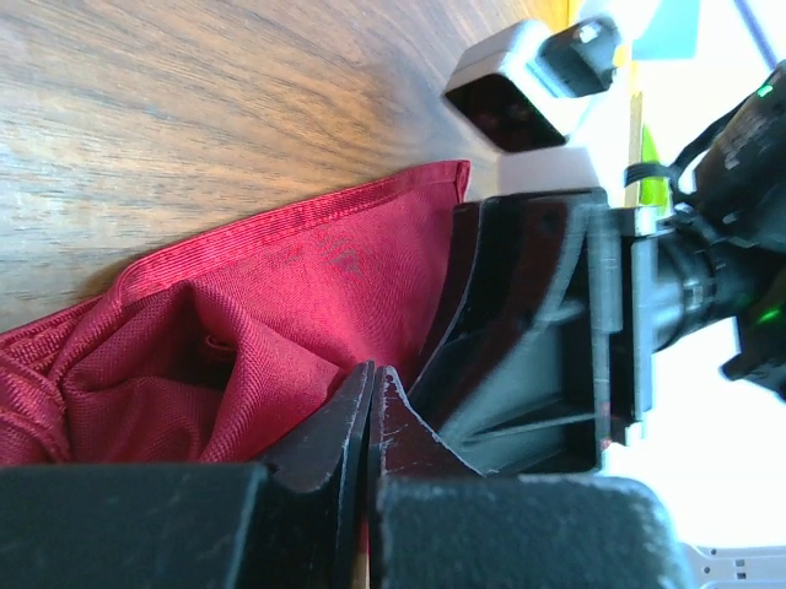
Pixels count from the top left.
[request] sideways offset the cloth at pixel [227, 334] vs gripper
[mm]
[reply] left by 30
